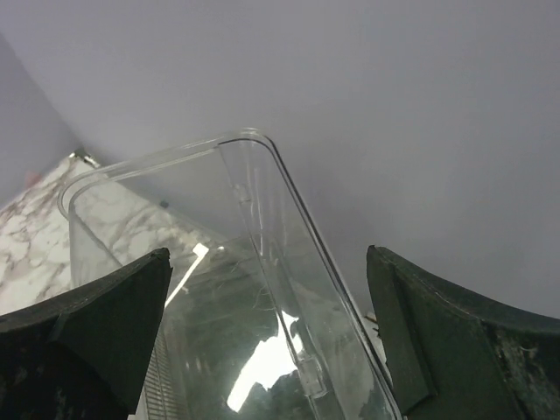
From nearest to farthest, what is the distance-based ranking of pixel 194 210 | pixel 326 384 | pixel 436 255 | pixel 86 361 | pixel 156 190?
pixel 86 361 → pixel 436 255 → pixel 326 384 → pixel 194 210 → pixel 156 190

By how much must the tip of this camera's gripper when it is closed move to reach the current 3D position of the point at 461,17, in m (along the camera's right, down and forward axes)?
(0.111, -0.133, 0.049)

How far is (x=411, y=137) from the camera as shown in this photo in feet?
0.913

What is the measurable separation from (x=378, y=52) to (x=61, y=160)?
2.288 ft

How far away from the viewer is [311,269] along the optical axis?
520mm

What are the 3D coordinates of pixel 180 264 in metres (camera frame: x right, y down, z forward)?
(-0.169, 0.087, 0.568)

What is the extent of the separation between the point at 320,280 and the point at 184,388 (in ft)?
0.801

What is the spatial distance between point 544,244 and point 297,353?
337 millimetres

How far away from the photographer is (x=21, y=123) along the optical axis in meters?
0.611

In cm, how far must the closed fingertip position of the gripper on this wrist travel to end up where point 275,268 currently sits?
42.1

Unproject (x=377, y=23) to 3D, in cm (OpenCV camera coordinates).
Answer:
(6.4, -12.7, 22.8)

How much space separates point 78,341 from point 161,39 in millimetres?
353

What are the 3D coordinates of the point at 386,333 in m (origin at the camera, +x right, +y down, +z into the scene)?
(0.038, 0.045, 0.126)

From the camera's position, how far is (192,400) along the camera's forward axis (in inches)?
18.07

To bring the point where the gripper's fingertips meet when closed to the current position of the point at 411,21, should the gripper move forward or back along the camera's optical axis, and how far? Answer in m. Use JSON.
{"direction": "forward", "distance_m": 0.066}

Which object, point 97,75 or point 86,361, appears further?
point 97,75

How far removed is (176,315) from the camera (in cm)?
52.2

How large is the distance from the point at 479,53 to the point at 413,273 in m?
0.170

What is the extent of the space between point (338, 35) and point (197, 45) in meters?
0.153

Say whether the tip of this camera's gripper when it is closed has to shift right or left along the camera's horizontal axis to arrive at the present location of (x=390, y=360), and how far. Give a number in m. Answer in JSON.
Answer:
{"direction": "right", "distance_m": 0.044}

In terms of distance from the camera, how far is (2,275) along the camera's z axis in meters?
0.562

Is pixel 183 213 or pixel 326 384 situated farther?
pixel 183 213

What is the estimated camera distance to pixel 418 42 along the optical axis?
22.2cm

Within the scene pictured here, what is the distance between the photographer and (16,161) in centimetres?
62.9

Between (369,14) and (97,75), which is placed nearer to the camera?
(369,14)

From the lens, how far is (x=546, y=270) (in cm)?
29.8

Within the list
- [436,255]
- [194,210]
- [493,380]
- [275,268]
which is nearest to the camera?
[493,380]
